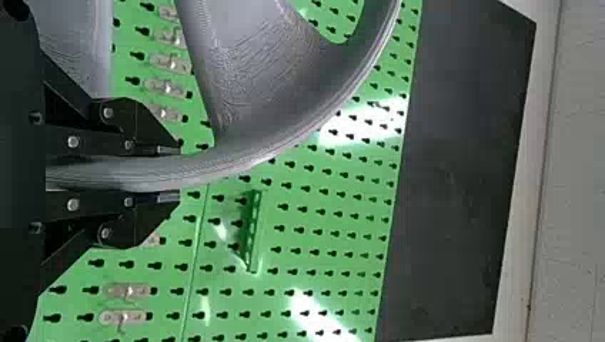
Estimate the camera's range to the spot at pixel [250, 136]. -> That's 14.2 centimetres.
Distance of the spot at pixel [267, 91] from the lens? -> I'd say 15.3 centimetres.
I need to know which of the spot at pixel [487, 193] and the spot at pixel [537, 123] is farther from the camera. -> The spot at pixel [537, 123] is deeper.
What depth would a depth sensor at the camera report for the spot at pixel [277, 242]? -> I'd say 70.8 centimetres.
